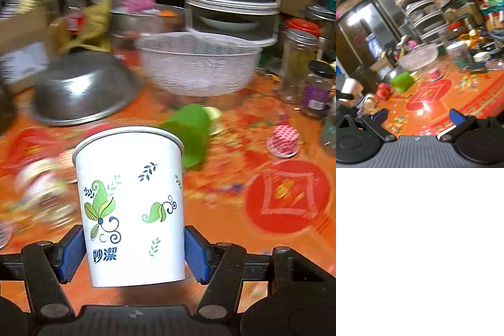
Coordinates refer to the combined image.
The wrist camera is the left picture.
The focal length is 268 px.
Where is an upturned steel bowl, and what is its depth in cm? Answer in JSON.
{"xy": [85, 95], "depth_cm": 47.1}
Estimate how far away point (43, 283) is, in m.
0.073
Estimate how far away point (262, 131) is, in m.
0.406
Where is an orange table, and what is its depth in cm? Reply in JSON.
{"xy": [223, 236], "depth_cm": 29.3}
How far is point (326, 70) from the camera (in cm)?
35.3
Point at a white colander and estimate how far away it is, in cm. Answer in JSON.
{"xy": [198, 63], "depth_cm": 37.9}
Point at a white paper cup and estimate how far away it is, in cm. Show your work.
Pixel: (131, 210)
Edges: (125, 126), (139, 285)
Span in the image = √((139 − 125)² + (285 − 126)²) = 160 px
Actual span ≈ 7.6 cm
Distance from the camera = focal length × actual span / span in the image = 268 × 7.6 / 160 = 12.7 cm
